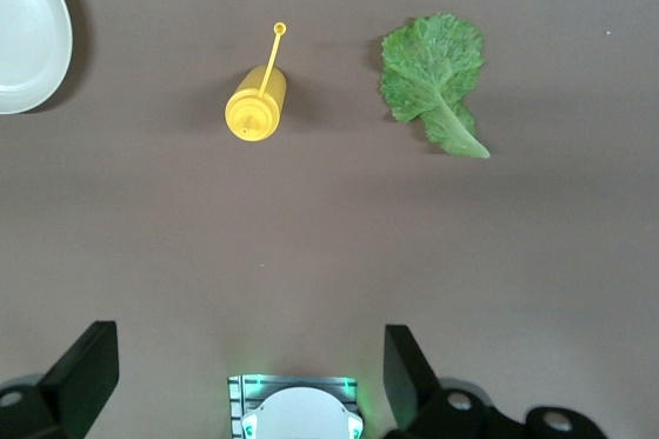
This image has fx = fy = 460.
Prompt: Starting at the middle of the photo, does the path to the green lettuce leaf head towards or away from the left border?
Response: Away from

Prompt: If the image is rotated 180 degrees, which side of the green lettuce leaf does the yellow squeeze bottle at pixel (254, 105) end up on: left or right?
Response: Right

